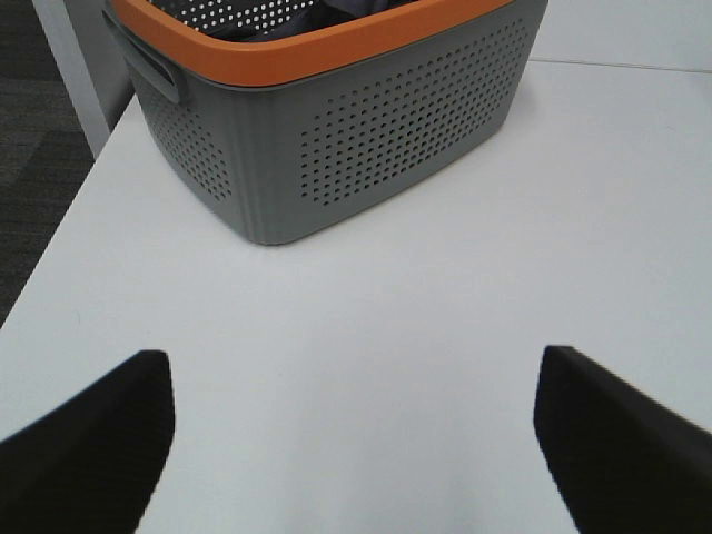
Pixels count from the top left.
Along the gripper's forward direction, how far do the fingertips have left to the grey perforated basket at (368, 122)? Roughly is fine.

~32 cm.

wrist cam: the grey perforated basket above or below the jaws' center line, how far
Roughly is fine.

1 cm up.

